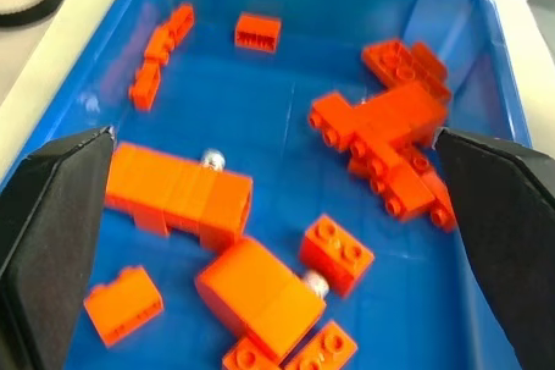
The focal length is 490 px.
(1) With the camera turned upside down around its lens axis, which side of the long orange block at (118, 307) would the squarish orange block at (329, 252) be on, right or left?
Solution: left
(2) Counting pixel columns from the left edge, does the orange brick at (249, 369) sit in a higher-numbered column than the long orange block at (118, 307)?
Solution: yes
